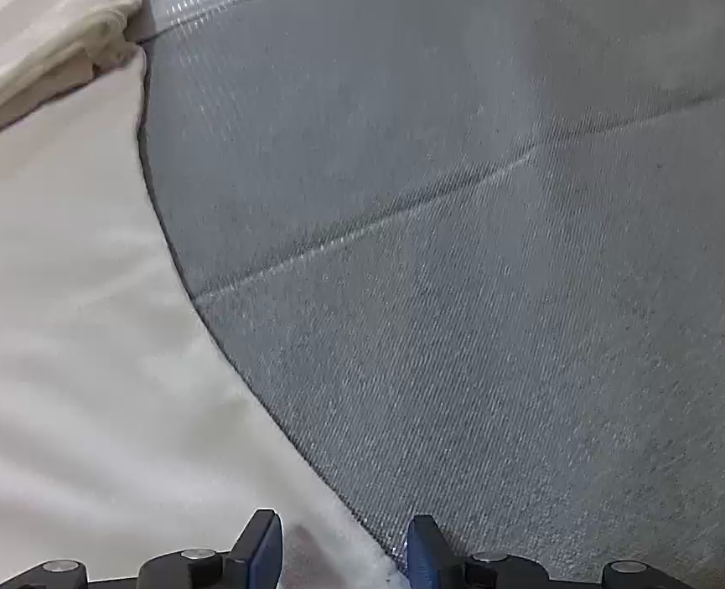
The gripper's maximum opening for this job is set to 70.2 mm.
Please report the distance between the lens and the surface at (168,436). Report lengths in millimetres.

197 mm

Is it more than 110 mm from the camera to the surface at (434,246)? Write 1 for yes and 0 for no.

1

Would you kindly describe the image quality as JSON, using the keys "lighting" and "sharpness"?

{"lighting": "soft, with no harsh shadows", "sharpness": "slightly soft, with some grain"}

What is the Euclidean distance between the grey mat at (603,239) and the surface at (434,246)? Report lengths in millimetres.

63 mm

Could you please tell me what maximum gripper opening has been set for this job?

The maximum gripper opening is set to 70.2 mm.

Checking: how far is the grey mat at (603,239) from my camera right now? Report lengths in millimetres.

218 mm

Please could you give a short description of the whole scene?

A smooth white cloth lies on the left, with a folded or bunched part near the top corner, beside a textured grey surface marked by a crease running across it. The dark fingers of a gripper are visible along the bottom edge.

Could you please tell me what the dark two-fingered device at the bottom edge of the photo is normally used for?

Gripping and picking up objects

